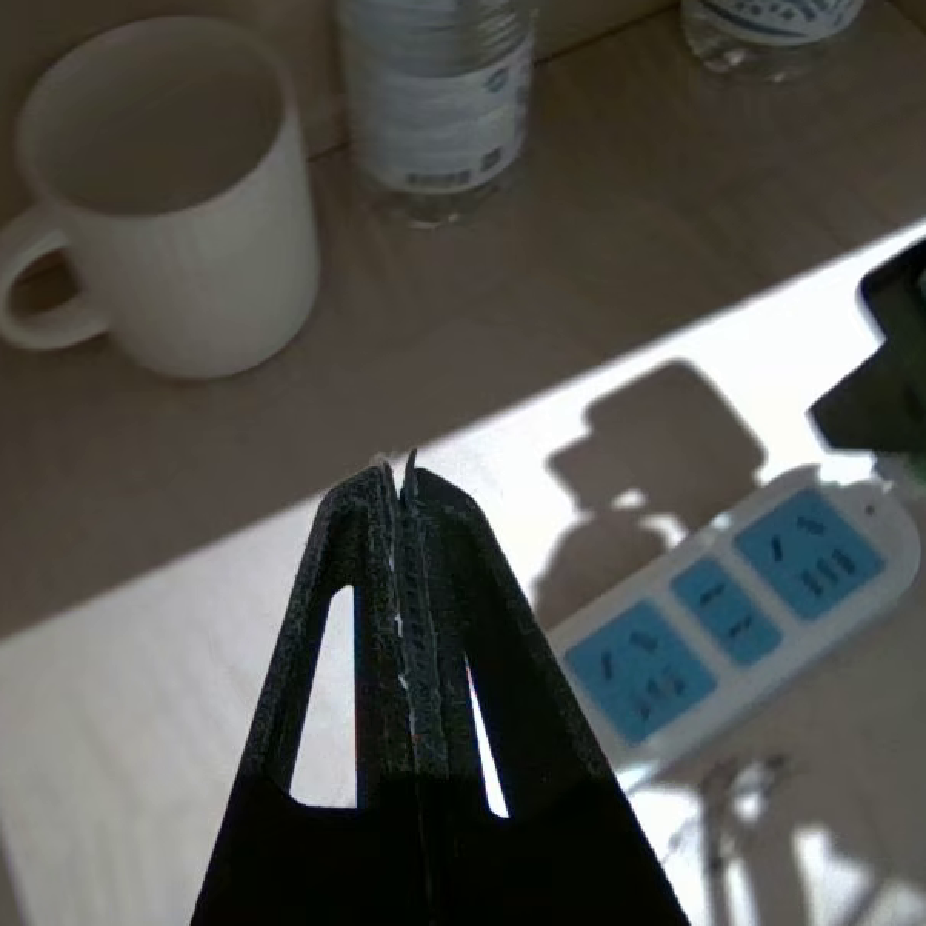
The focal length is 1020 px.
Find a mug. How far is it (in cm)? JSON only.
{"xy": [159, 119], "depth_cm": 38.7}
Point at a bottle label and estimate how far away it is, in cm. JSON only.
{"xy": [439, 126], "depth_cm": 41.6}
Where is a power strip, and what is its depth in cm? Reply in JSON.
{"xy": [774, 583], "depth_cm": 34.8}
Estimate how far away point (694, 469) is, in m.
0.407
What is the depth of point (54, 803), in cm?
37.7
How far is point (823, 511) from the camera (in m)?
0.356
